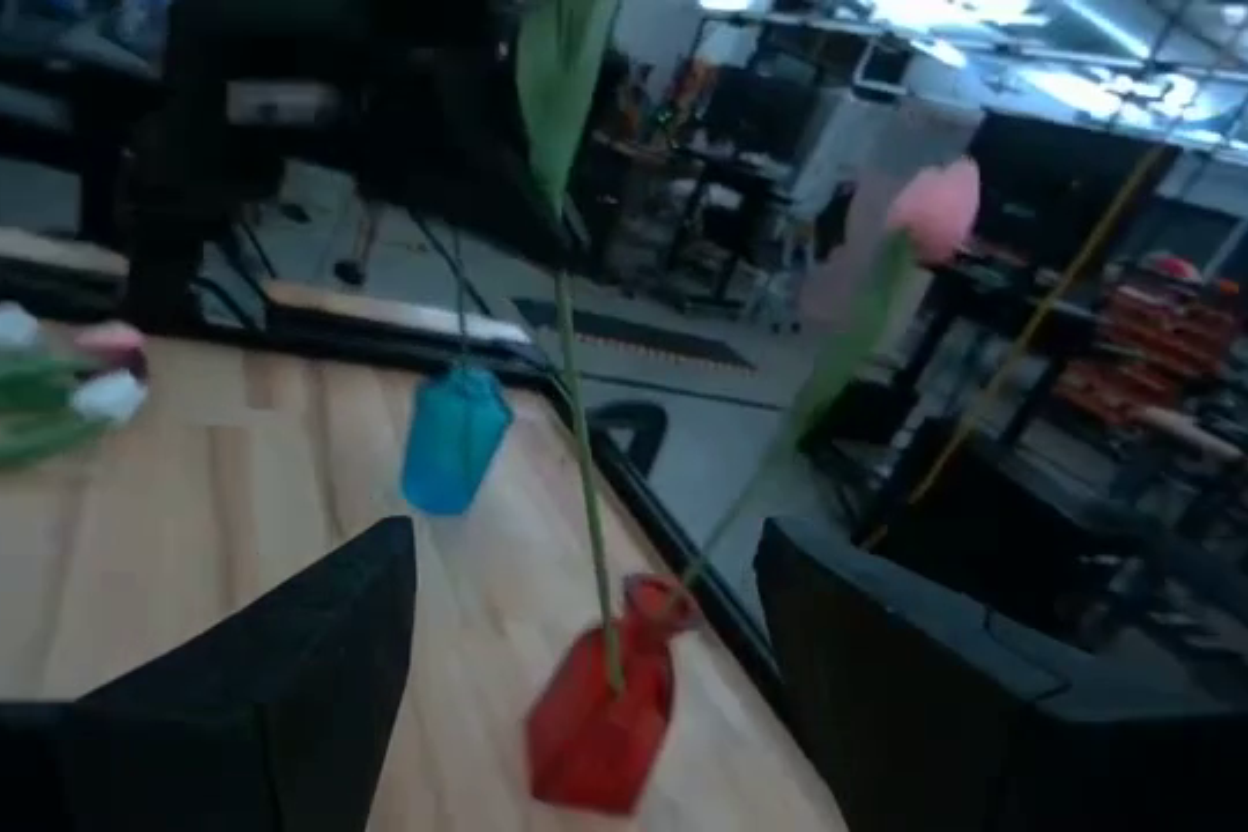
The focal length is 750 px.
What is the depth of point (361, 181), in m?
0.256
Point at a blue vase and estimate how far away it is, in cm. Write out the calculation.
Pixel: (463, 414)
Opposite edges: (443, 514), (471, 368)
Apparent size = √((471 - 443)² + (514 - 368)²) = 149 px
Real size ≈ 10.2 cm
Depth = focal length × real size / apparent size = 750 × 10.2 / 149 = 51.3 cm
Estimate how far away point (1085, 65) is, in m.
4.487
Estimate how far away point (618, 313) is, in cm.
421.0
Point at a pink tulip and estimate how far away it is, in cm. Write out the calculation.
Pixel: (937, 206)
Opposite edges: (911, 239), (978, 172)
Apparent size = √((978 - 911)² + (239 - 172)²) = 95 px
Real size ≈ 4.1 cm
Depth = focal length × real size / apparent size = 750 × 4.1 / 95 = 32.4 cm
